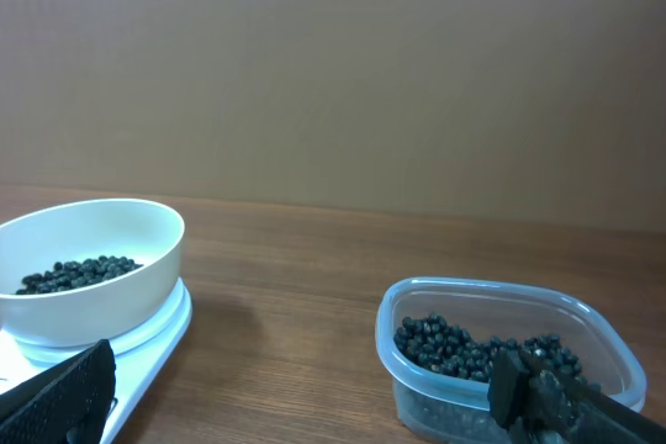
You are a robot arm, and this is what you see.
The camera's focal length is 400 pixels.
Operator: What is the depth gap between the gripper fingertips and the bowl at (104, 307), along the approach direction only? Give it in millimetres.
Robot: 157
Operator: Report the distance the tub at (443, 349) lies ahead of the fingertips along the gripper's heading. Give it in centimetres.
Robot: 16.8
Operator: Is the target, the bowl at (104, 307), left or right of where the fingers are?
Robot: left
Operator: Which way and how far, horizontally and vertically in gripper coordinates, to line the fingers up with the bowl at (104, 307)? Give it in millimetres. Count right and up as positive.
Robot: (-146, -101)
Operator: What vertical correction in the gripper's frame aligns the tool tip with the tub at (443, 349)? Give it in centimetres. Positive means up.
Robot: -14.7
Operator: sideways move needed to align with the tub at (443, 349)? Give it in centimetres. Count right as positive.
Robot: 10.3
